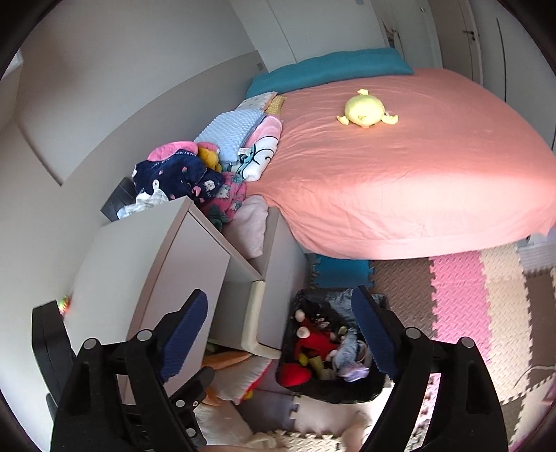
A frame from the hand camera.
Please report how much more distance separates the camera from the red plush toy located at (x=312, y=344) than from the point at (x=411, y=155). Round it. Something like 4 inches.
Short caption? Gripper in a tidied-up bedroom
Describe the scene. A bedroom has a bed with a pink cover, a teal pillow and a yellow-green plush toy on top. Beside it are a pile of clothes and fabrics, a pale cabinet, and a dark bin of soft toys on a patchwork floor covering. Two black gripper fingers show in the foreground.
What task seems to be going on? The robot seems to be tidying a bedroom, perhaps collecting soft toys into a dark bin.
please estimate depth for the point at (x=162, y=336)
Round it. 3 inches, roughly.
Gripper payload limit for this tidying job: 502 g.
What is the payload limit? The payload limit is 502 g.
